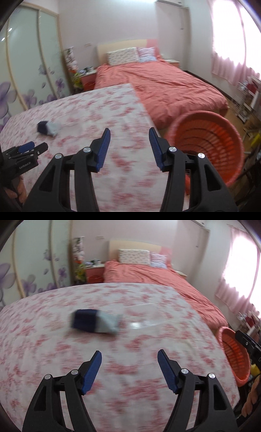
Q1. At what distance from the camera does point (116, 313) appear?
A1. 27.1 cm from the camera.

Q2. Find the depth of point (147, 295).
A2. Somewhere near 36.3 cm.

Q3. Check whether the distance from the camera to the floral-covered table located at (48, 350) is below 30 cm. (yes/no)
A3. Yes.

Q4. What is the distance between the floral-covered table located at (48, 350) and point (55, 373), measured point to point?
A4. It comes to 6.0 cm.

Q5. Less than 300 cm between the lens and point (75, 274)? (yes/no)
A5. Yes.

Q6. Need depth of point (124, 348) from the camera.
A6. Approximately 19.7 cm.

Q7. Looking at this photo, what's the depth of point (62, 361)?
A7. Maybe 15.6 cm.

